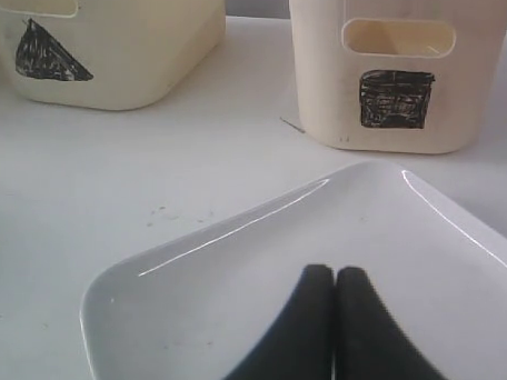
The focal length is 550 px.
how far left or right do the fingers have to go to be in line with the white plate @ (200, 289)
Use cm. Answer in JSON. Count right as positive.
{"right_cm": -7.9}

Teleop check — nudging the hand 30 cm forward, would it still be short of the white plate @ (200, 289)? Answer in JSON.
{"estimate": false}

